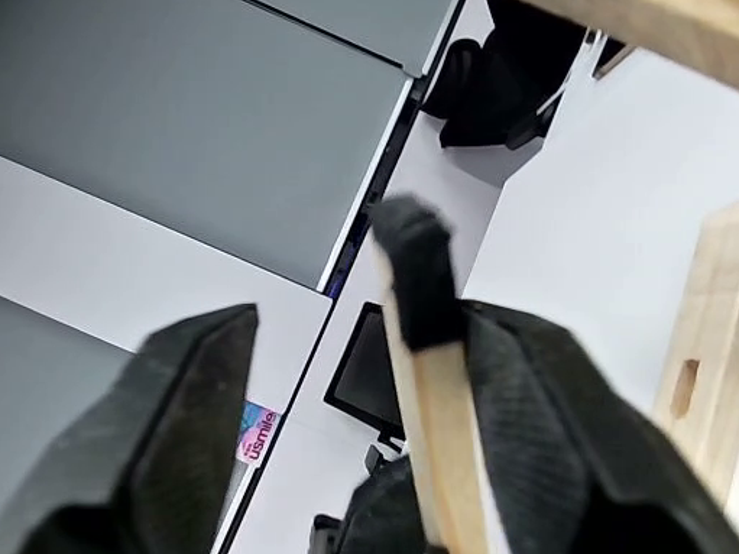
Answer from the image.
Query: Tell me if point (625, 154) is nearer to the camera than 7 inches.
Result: Nope.
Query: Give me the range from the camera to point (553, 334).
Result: 2.9 inches.
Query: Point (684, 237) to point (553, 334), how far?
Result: 11.5 inches.
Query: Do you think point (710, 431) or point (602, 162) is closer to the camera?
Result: Point (710, 431).
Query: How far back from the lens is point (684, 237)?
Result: 12.0 inches.
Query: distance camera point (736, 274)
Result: 9.1 inches.
